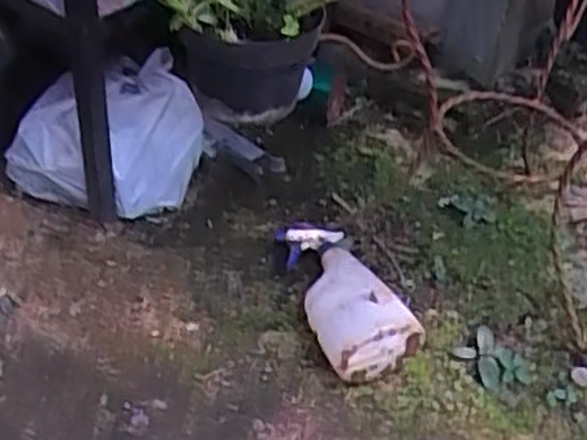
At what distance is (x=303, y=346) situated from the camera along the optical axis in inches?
41.71

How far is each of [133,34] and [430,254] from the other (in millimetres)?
529

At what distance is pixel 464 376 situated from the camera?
1.034 meters

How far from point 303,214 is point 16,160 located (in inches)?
16.72

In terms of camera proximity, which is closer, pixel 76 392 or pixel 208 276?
pixel 76 392

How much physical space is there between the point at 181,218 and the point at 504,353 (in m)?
0.494

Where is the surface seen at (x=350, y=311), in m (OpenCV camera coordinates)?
(0.070, 0.112, 1.008)

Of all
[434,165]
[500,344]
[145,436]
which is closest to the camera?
[145,436]

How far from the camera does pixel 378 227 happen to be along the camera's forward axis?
1220 mm

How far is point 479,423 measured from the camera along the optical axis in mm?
988

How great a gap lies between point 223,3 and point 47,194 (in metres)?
0.440

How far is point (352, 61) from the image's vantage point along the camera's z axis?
1.381m

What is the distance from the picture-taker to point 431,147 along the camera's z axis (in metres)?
1.320

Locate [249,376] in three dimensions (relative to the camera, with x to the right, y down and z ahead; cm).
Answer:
(-5.5, 19.4, 102.3)

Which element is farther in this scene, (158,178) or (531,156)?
(531,156)

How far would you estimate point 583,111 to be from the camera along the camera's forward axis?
59.71 inches

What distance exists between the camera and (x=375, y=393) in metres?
1.008

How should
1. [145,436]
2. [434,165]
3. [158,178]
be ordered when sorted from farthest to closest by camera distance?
[434,165] > [158,178] > [145,436]

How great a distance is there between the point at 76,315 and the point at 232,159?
0.373m

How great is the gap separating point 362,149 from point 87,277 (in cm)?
50.5

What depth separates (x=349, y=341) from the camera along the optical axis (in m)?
0.977

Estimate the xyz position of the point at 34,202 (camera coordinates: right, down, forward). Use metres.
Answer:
(-0.383, -0.026, 1.216)

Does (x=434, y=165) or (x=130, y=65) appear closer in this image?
(x=130, y=65)
